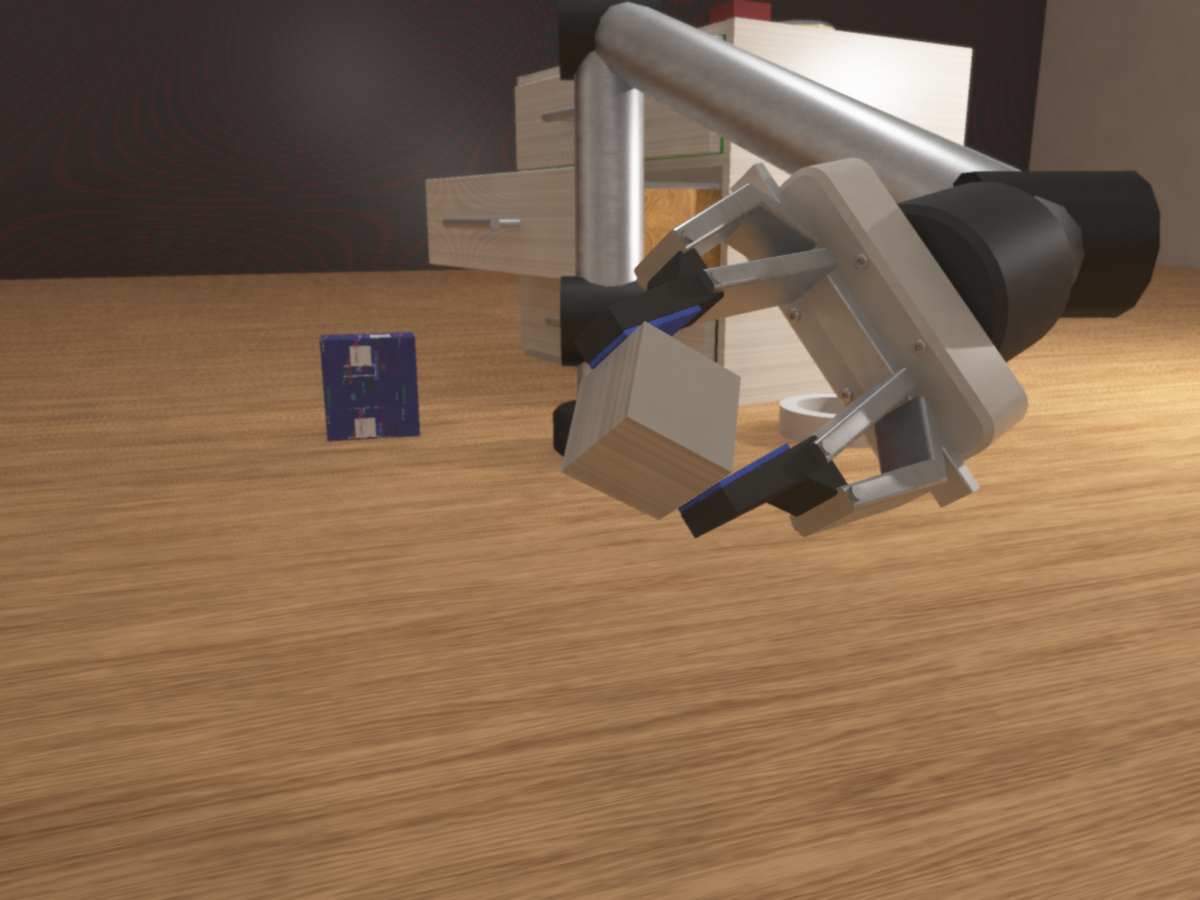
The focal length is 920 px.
**Question:** Which is nearer to the camera, would you say: the block near [653, 424] or the box near [370, 385]?
**Answer:** the block

**Question:** Can you tell if pixel [935, 339] is more than 30 in away from the camera?
**Answer:** no

**Question:** Estimate, in the real 3D scene, the distance from pixel [582, 388] to the block near [653, 424].
**Answer:** 1.6 in

**Question:** Which is at a greater distance from the camera, pixel [838, 54] or pixel [582, 388]?
**Answer:** pixel [838, 54]

**Question:** Is pixel [834, 592] nearer the camera than pixel [709, 258], or is it the reverse?
**Answer:** pixel [834, 592]

